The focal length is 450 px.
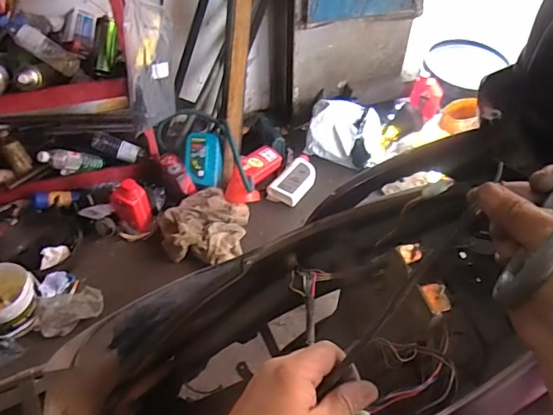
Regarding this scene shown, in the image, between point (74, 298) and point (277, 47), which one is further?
point (277, 47)

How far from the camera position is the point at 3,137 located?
59.31 inches

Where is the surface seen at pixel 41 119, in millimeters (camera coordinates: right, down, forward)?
(-845, -317, 1659)

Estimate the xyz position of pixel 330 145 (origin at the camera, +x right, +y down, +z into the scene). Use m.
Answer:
(0.211, -0.239, 1.722)

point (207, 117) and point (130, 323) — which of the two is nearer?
point (130, 323)

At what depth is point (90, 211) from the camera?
1462 millimetres

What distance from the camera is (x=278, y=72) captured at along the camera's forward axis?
1.833 meters

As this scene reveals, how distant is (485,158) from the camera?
1.921ft

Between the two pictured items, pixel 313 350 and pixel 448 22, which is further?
pixel 448 22

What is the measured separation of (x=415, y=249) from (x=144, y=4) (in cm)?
109.0

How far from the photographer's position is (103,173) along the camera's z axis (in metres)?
1.549

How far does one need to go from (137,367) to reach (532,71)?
2.160ft

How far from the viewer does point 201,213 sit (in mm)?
1468

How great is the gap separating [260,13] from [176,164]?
0.627m

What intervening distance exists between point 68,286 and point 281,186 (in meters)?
0.757

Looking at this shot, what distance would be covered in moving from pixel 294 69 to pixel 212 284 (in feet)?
4.320

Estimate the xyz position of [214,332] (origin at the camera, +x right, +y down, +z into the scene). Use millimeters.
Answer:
(-106, 215, 774)

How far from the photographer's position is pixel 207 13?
156.8 centimetres

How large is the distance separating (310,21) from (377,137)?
525 mm

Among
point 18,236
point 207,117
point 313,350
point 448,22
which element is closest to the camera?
point 313,350

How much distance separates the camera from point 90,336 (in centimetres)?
54.1

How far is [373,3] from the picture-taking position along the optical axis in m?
1.647

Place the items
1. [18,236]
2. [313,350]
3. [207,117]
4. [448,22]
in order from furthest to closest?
[448,22]
[207,117]
[18,236]
[313,350]
